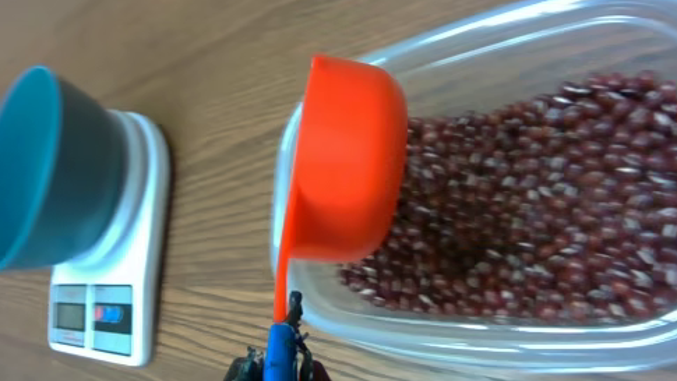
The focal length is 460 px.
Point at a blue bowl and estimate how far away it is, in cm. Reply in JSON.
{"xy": [52, 161], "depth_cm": 30.1}
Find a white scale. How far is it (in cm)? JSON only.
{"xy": [105, 284], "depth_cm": 38.2}
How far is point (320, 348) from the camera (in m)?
0.261
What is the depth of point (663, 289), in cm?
14.1
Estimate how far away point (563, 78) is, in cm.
17.8
